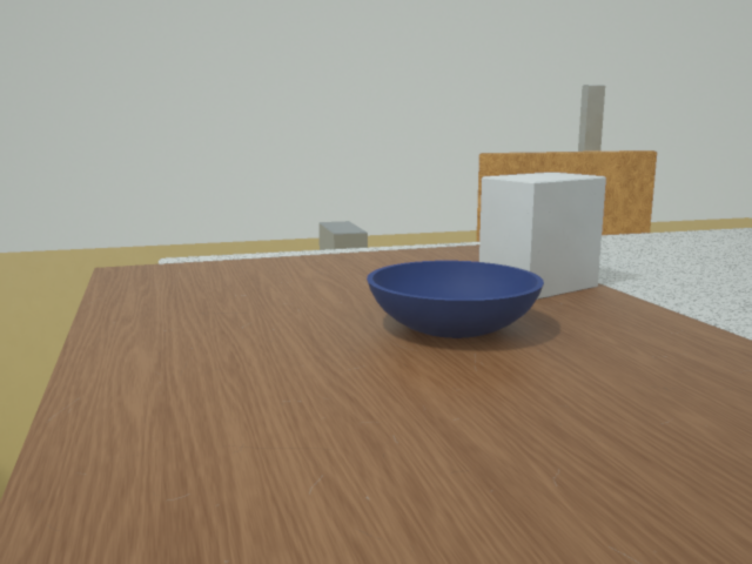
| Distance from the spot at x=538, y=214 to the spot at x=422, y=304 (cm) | 12.5 |
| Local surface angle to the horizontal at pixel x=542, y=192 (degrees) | 90 |
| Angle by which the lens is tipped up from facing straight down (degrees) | 77 |
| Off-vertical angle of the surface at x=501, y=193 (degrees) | 0 |
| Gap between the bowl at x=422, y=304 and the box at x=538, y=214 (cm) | 2.6 |
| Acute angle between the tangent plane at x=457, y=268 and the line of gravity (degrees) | 20 |
